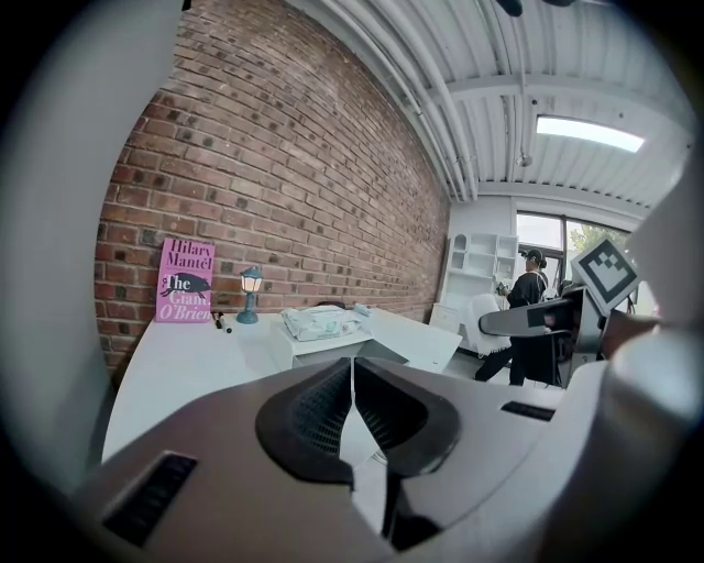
Find the depth of the point at x=464, y=233. 239.2 cm
Distance of the point at x=419, y=230 from the lens? 166.2 cm
So which is further, the point at x=457, y=138 or the point at x=386, y=317? the point at x=457, y=138
Which one is farther, camera-wise: the point at x=366, y=309 or the point at x=366, y=373? the point at x=366, y=309
So how far is the point at x=342, y=141 from the point at x=366, y=309? 95.7 cm
What's the distance from my viewpoint to the point at x=342, y=141? 75.2 cm
I want to know how far the point at x=457, y=138 is from the point at x=419, y=230. 115.0 cm
